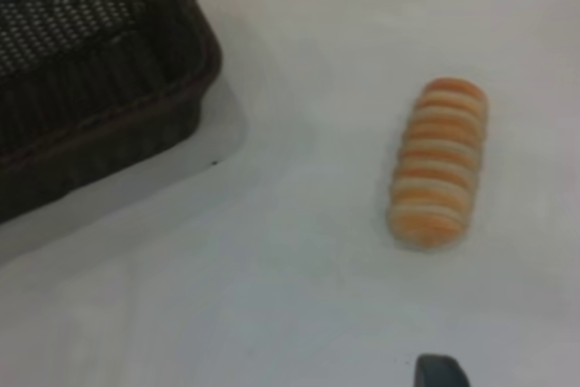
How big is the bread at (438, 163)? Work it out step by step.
Physical size ≈ 14.6 cm
Opposite edges: (422, 249), (454, 79)
Size in pixels = sqrt((454 - 422)^2 + (249 - 79)^2) = 173 px
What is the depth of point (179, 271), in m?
0.483
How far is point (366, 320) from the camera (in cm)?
45.2
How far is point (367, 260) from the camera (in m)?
0.472
